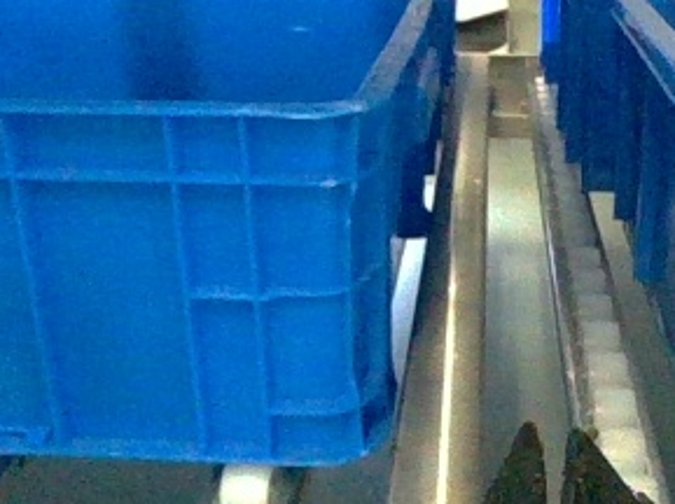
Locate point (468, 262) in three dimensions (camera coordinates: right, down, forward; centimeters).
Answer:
(7.7, 0.6, 54.3)

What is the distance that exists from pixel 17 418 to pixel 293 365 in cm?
12.6

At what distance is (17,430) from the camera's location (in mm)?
429

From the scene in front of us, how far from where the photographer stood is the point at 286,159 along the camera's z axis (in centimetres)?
35.5

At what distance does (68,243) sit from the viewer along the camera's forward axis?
0.384 metres

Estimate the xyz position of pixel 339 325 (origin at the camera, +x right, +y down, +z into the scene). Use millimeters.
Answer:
(2, 30, 388)

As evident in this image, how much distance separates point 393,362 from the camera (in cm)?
44.0

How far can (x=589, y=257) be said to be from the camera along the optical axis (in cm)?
63.1

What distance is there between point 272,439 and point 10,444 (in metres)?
0.114

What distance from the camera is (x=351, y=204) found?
0.366 metres

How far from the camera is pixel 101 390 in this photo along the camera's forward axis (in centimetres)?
41.3

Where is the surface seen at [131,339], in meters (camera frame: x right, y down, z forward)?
(-0.083, 0.036, 0.399)

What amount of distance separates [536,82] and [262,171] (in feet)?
2.376

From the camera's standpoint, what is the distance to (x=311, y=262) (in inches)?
14.77

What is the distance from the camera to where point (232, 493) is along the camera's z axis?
418mm

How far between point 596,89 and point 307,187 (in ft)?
1.312
